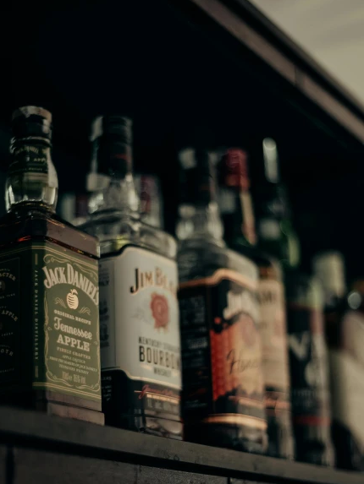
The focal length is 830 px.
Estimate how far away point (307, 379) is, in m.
1.137
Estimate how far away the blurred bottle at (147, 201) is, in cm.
105.1
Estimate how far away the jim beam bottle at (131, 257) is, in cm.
84.4
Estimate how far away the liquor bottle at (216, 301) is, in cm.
92.9
